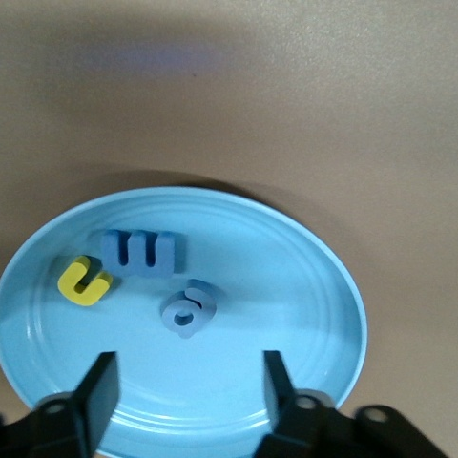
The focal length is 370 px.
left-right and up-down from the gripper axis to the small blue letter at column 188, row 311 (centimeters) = left: 0.4; up: 0.8
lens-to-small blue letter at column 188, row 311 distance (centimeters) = 21.0
